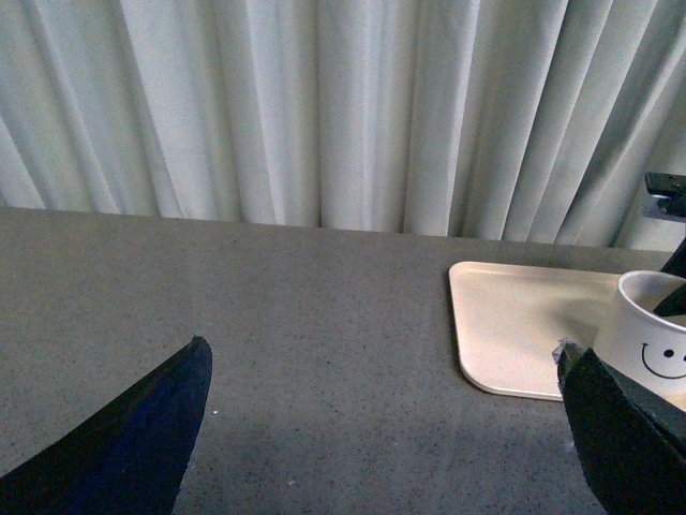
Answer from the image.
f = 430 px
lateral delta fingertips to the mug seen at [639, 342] Right by 23.9cm.
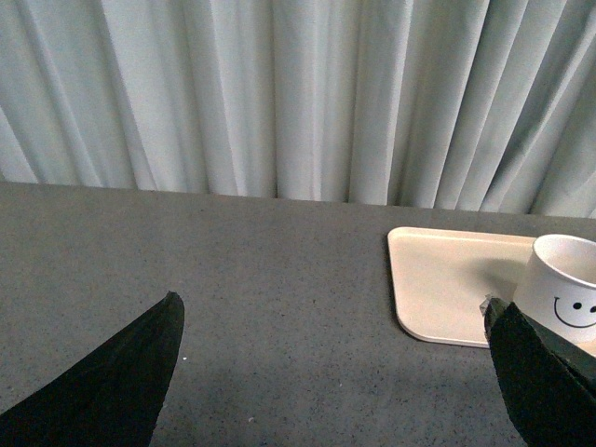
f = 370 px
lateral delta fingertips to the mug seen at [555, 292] Right by 23.8cm.
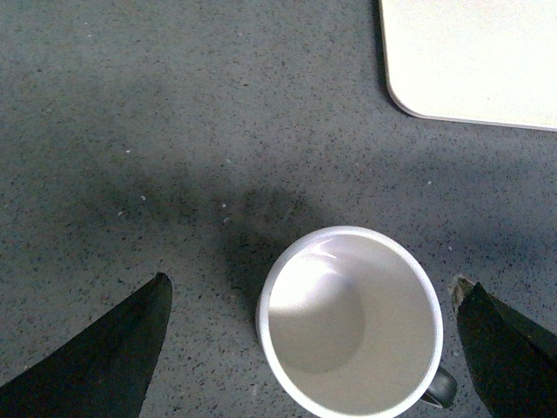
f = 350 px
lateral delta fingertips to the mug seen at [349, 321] Right by 4.2cm.
